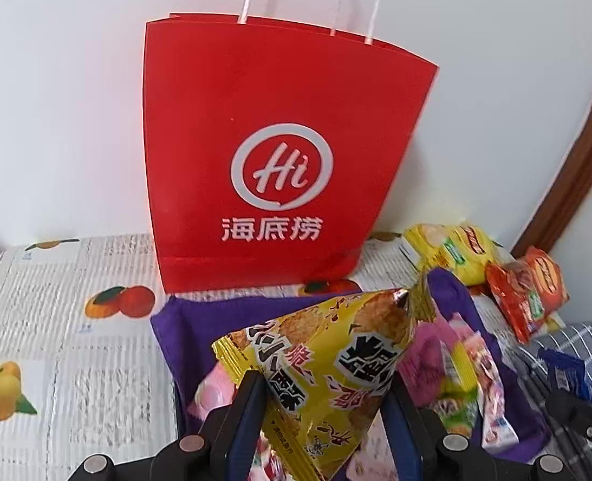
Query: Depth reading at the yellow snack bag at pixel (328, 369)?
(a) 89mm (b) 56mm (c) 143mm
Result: (a) 89mm
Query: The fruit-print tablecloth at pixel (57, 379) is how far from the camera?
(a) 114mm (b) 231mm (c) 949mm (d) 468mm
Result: (b) 231mm
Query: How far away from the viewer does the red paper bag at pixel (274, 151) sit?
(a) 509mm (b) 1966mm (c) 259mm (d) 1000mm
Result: (c) 259mm
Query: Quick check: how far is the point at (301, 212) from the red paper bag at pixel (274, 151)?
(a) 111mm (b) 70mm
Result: (b) 70mm
